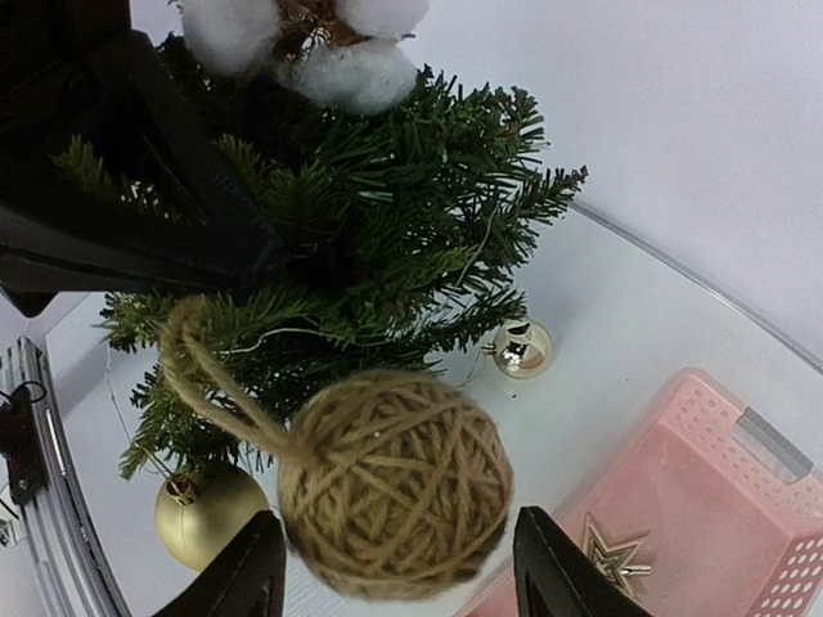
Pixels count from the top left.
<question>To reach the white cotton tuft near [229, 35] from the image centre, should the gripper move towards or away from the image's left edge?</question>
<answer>towards</answer>
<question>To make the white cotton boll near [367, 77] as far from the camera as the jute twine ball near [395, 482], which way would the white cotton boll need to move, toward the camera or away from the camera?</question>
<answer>toward the camera</answer>
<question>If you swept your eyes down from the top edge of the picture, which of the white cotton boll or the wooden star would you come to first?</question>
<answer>the white cotton boll</answer>
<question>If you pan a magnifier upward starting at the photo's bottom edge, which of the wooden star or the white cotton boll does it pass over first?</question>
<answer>the wooden star</answer>
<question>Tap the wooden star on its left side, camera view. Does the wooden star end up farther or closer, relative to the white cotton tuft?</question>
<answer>farther</answer>
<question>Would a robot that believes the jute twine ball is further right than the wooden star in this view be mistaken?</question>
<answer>yes</answer>
